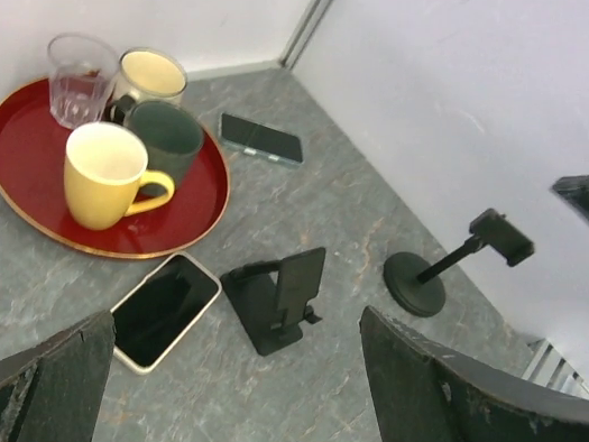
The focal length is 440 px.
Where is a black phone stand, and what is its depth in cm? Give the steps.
Location: (249, 284)
Opposite edges: (239, 317), (320, 279)
Apparent size = sqrt((320 - 239)^2 + (317 - 279)^2) = 89 px
True size ≈ 11.2 cm
Distance from the camera = focal length * true size / apparent size = 440 * 11.2 / 89 = 55.4 cm
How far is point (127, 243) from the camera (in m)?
0.526
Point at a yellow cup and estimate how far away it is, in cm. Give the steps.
Location: (107, 157)
Opposite edges: (65, 188), (147, 155)
Apparent size = sqrt((147 - 65)^2 + (188 - 155)^2) = 88 px
True size ≈ 9.2 cm
Distance from the camera = focal length * true size / apparent size = 440 * 9.2 / 88 = 46.0 cm
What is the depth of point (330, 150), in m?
0.799
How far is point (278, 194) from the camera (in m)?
0.683
